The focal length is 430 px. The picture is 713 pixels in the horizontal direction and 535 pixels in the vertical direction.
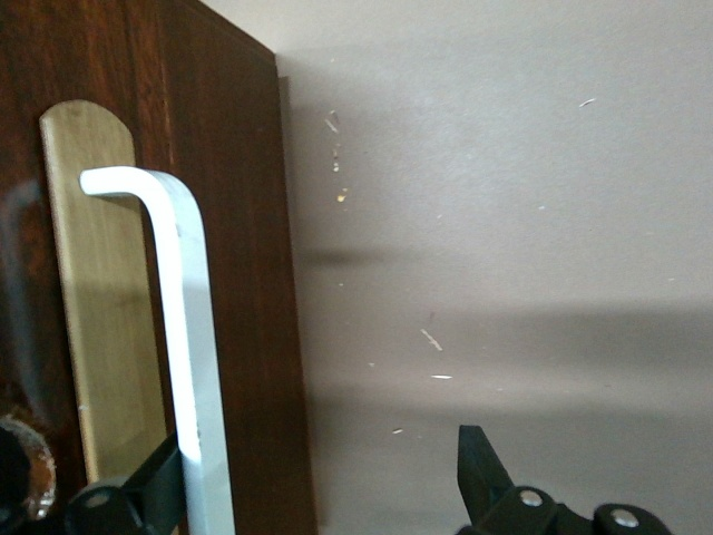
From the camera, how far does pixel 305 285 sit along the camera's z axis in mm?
276

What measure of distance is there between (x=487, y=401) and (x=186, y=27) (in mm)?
240

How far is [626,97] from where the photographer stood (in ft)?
0.673

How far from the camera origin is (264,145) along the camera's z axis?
24.4cm

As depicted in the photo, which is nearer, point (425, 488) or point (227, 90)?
point (227, 90)

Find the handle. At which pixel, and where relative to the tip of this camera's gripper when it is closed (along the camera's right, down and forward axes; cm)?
(184, 334), offset (-4.2, -4.4, -3.7)

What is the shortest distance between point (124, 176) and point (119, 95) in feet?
0.132

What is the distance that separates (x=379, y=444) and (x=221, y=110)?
213 mm

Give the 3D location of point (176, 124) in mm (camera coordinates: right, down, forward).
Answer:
(-74, -60, 174)

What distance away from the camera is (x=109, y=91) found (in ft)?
0.481

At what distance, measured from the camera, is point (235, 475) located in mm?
197

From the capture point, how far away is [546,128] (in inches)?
8.60

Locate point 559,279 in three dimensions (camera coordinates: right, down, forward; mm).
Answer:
(105, 4, 226)

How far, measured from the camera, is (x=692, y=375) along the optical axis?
21.1 centimetres

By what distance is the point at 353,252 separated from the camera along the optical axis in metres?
0.262

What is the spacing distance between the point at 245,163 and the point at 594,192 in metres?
0.177

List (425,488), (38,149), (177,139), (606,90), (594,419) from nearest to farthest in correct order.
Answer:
(38,149) < (177,139) < (606,90) < (594,419) < (425,488)

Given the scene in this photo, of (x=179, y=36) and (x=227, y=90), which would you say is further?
(x=227, y=90)
